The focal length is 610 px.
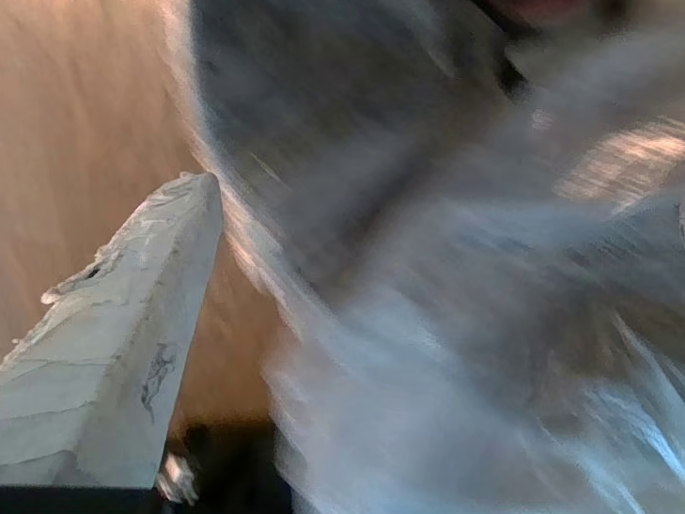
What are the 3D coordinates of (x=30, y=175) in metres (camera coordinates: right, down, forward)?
(-0.317, -0.084, 0.651)

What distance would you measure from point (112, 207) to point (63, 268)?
129 millimetres

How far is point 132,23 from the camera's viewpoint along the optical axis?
0.51 meters

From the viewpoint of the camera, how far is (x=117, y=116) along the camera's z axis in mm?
563

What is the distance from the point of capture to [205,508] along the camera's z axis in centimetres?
50.2

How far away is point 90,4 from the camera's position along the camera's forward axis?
1.704 ft

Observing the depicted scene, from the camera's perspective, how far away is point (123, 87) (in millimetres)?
545

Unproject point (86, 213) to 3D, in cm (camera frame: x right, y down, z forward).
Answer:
(-25.8, -4.4, 64.2)

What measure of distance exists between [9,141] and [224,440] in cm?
37.0

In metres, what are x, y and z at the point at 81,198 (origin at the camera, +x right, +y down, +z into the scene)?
(-0.261, -0.059, 0.635)

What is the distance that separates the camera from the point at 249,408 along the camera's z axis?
622 mm

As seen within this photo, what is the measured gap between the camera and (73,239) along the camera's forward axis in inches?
26.42

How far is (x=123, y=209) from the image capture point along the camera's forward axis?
0.62 meters

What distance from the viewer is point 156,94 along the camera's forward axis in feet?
1.75
